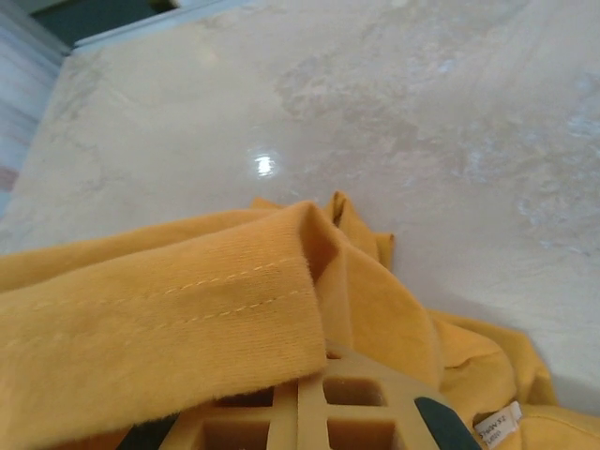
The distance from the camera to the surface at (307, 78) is 16 inches.
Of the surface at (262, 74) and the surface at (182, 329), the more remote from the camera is the surface at (262, 74).
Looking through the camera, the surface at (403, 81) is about 14 inches away.
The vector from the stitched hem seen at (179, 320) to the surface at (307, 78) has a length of 15 inches.
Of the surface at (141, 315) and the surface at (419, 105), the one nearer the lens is the surface at (141, 315).
